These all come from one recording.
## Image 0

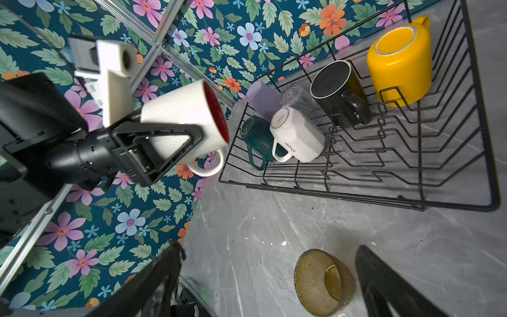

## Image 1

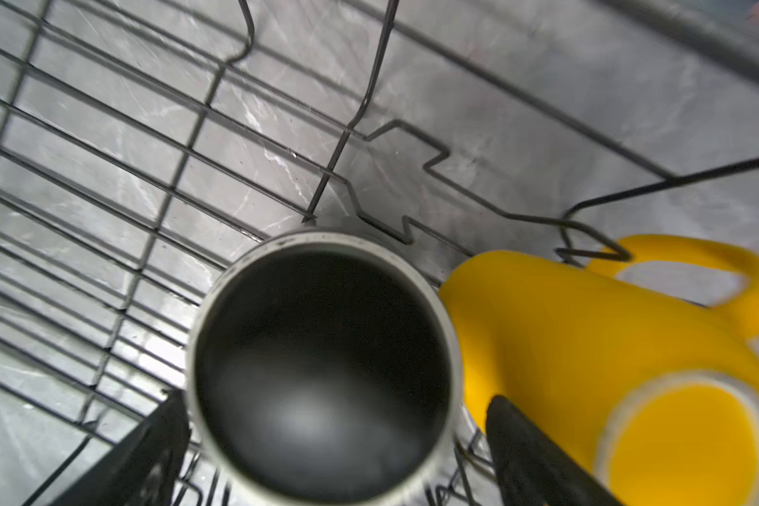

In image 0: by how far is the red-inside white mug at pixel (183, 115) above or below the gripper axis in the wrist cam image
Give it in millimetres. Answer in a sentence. That's 34 mm up, gripper frame.
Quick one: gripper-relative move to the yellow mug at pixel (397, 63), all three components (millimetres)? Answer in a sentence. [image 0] Travel 192 mm right, 81 mm up and 218 mm forward.
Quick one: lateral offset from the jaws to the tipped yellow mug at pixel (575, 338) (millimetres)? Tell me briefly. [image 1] 74 mm right, approximately.
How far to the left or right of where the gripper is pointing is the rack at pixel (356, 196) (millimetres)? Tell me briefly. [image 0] Just about 164 mm right.
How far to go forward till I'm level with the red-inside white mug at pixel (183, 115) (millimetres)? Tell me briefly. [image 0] About 130 mm along the axis.
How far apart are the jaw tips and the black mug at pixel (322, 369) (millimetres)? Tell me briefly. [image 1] Roughly 13 mm.
